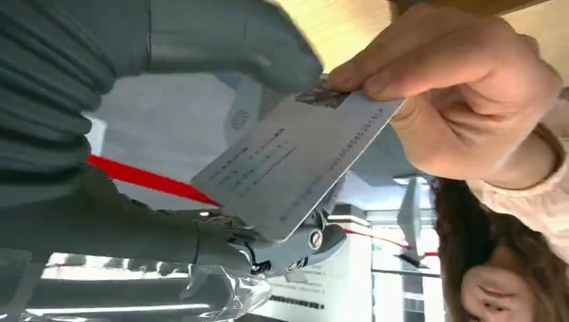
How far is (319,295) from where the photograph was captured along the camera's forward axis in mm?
4375

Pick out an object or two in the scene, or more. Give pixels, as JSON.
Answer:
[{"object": "card", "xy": [295, 161]}]

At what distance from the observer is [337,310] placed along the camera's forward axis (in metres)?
4.253

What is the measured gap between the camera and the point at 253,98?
3.868 feet

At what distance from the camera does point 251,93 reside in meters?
1.195

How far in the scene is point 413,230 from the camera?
3103 millimetres
